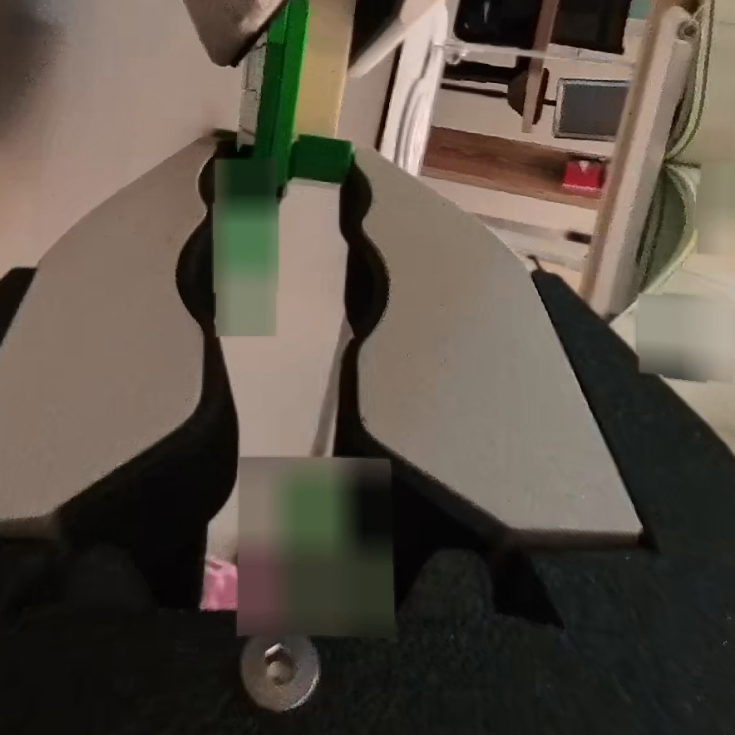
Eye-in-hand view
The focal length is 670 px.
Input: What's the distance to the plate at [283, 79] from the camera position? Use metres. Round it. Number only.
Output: 0.10
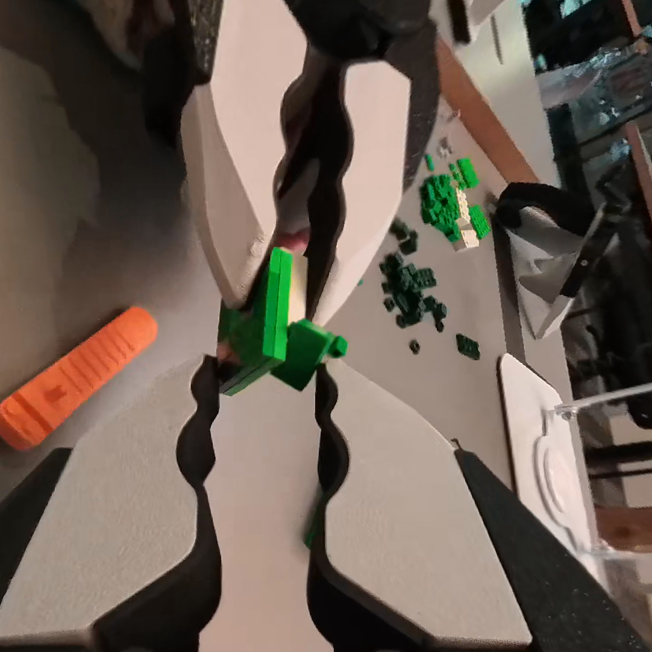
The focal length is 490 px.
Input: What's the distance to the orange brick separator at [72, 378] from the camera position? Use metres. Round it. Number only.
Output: 0.15
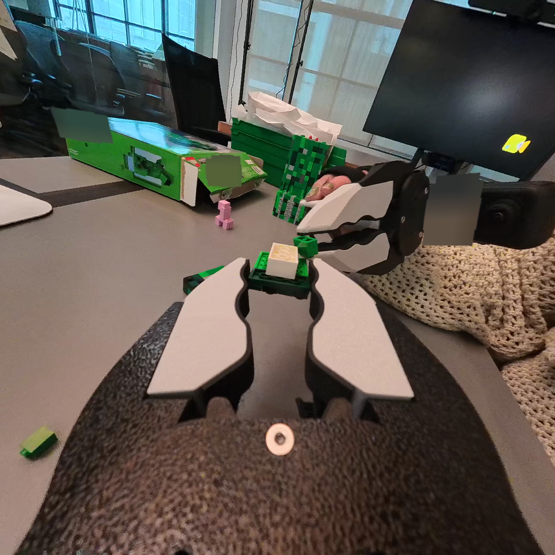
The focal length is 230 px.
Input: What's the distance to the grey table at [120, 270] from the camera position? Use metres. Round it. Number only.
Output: 0.24
